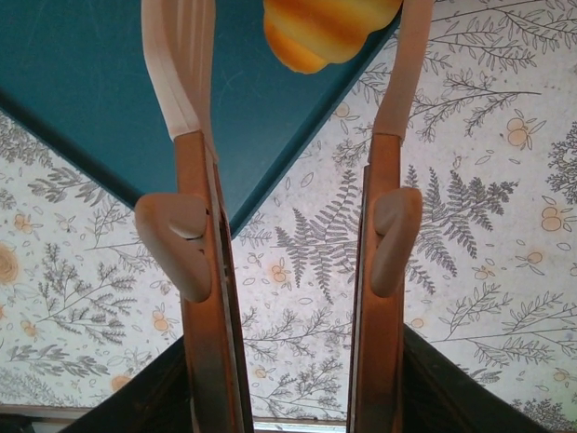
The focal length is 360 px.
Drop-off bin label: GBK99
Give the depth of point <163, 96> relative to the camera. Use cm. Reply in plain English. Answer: The depth of point <163, 96> is 9.4 centimetres.
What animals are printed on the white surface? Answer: None; it's printed with plants.
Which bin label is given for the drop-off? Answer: The drop-off bin label is GBK99.
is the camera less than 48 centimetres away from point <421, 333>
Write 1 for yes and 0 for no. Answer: 1
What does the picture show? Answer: A gripper with two fingers reaches over a teal tray holding a yellow-orange, bread-like object, on a white surface with a botanical print.
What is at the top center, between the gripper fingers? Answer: It is a yellow and orange object that looks like a bread roll or pastry.
